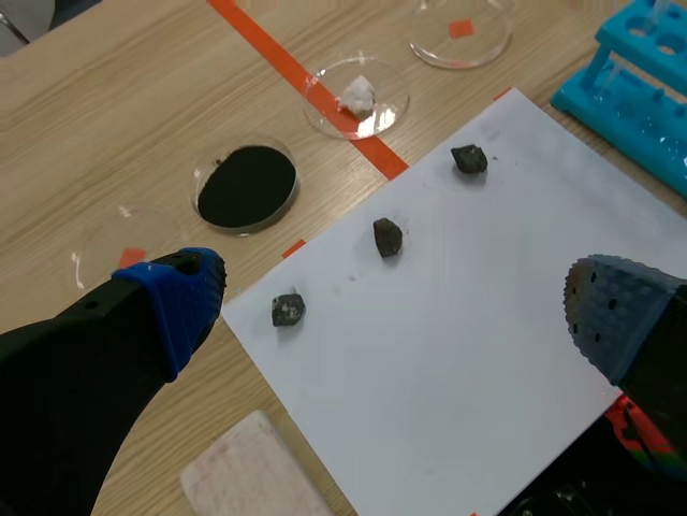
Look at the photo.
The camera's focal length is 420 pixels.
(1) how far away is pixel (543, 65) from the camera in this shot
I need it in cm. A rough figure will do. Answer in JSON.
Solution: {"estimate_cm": 36}
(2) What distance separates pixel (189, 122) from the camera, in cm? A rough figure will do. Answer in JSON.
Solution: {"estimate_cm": 38}
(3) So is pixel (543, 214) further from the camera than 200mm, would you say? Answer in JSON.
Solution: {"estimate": true}
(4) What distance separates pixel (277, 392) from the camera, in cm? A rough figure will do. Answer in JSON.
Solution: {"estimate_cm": 28}
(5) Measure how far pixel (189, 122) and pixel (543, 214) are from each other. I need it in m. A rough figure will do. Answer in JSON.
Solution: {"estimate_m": 0.31}
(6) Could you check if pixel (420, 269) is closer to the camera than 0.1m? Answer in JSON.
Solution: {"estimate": false}
